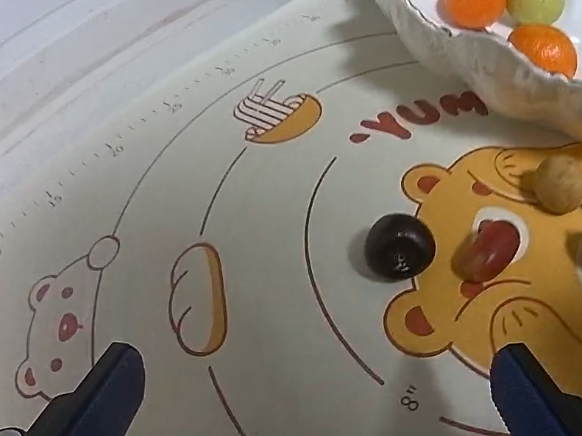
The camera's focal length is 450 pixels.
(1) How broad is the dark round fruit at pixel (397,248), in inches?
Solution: Roughly 1.1 in.
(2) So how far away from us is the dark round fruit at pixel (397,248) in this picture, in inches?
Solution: Close to 6.6 in.
